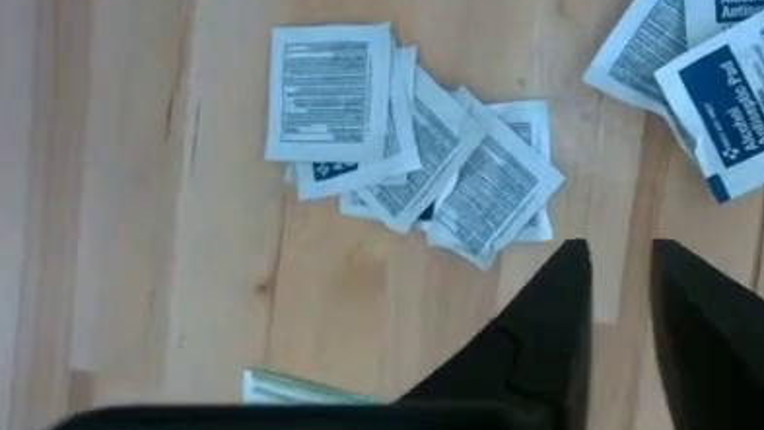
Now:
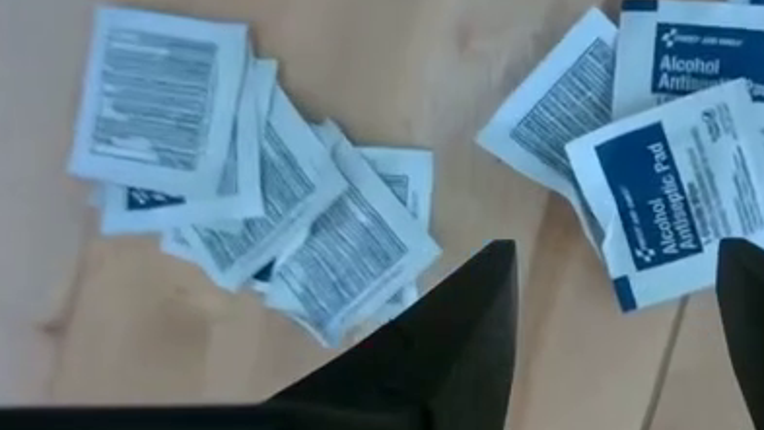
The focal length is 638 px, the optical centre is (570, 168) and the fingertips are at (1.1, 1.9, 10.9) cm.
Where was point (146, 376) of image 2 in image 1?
[340, 316]
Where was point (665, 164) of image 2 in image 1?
[737, 77]
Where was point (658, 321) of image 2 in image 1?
[750, 206]
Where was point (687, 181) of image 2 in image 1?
[756, 89]
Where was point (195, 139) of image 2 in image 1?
[361, 117]
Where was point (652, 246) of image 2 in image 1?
[735, 146]
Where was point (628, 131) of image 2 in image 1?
[703, 55]
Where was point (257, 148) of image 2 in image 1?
[409, 117]
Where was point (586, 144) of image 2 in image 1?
[670, 71]
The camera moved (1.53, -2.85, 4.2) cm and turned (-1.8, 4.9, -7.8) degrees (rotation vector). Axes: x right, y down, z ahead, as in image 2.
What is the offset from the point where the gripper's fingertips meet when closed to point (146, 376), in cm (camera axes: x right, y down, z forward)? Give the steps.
Match in image 1: (340, 316)
Lens distortion: small
With the camera's turn undone = (340, 316) rotated by (1.8, -4.9, 7.8) degrees = (261, 263)
Disparity in x = 261 - 146 = 115 px
Pixels from centre = 261 - 570 = -309 px
Depth = (focal length * move right - pixels from centre * move ahead) / disparity = (638 * 1.53 - (-309) * 4.2) / 115 = (976.14 - (-1297.8)) / 115 = 2273.94 / 115 = 19.8 cm
Right of the camera: about -13.3 cm
Down from the camera: about 6.6 cm
From the fingertips = (right, down, depth) - fingertips = (-13.3, 6.6, 19.8) - (1.1, 1.9, 10.9) = (-14.4, 4.7, 8.9) cm
Between the fingers? no
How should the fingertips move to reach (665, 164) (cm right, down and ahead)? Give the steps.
Match in image 1: (737, 77)
Lens distortion: small
With the camera's turn undone = (737, 77) rotated by (1.8, -4.9, 7.8) degrees = (692, 78)
Disparity in y = 78 - 164 = -86 px
Pixels from centre = 78 - 168 = -90 px
Depth = (focal length * move down - pixels from centre * move ahead) / disparity = (638 * (-2.85) - (-90) * 4.2) / (-86) = (-1818.3 - (-378)) / (-86) = -1440.3 / (-86) = 16.7 cm
Right of the camera = (x - centre x) * depth / focal length = (665 - 570) * 16.7 / 638 = 2.5 cm
Down from the camera = (y - centre y) * depth / focal length = (164 - 168) * 16.7 / 638 = -0.1 cm
From the fingertips = (right, down, depth) - fingertips = (2.5, -0.1, 16.7) - (1.1, 1.9, 10.9) = (1.4, -2.0, 5.8) cm
Between the fingers? no
